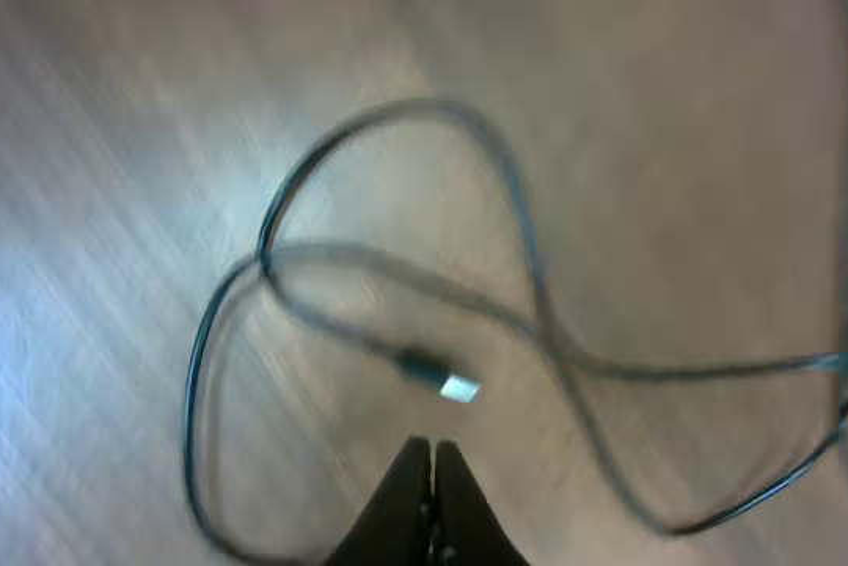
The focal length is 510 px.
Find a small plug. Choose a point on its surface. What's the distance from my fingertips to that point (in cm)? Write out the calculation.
Where the fingertips would meet: at (432, 464), depth ≈ 9.5 cm
Small plug: at (424, 368), depth ≈ 20.1 cm
Forward = object depth - fingertip depth = 20.1 - 9.5 = 10.6 cm
Right of the fingertips ≈ -0.4 cm
Down from the fingertips ≈ 0.0 cm
Total distance = sqrt(forward^2 + right^2 + down^2) = sqrt(10.6^2 + (-0.4)^2 + 0.0^2) = 10.6 cm
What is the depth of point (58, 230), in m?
0.178
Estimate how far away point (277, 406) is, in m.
0.192
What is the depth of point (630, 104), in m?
0.227
